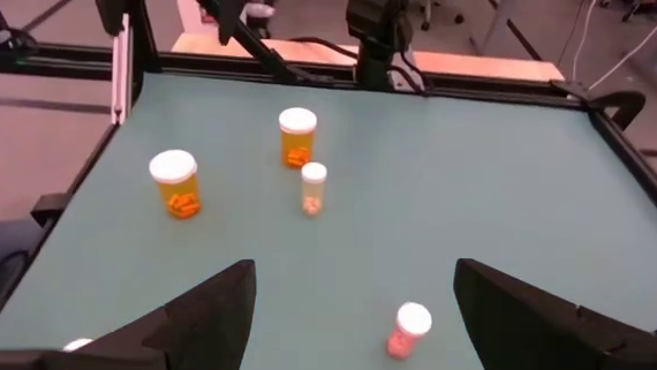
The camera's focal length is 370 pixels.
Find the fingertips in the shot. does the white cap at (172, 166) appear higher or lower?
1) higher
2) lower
1) higher
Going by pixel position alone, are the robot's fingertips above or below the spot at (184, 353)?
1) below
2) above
2) above
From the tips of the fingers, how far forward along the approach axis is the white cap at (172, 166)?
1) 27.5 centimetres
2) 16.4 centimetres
1) 27.5 centimetres
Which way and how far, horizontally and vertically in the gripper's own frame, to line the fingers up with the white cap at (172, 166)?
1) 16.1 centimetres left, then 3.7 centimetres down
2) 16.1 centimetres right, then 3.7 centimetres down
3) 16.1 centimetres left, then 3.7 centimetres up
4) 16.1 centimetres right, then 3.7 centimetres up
1) 16.1 centimetres left, then 3.7 centimetres down
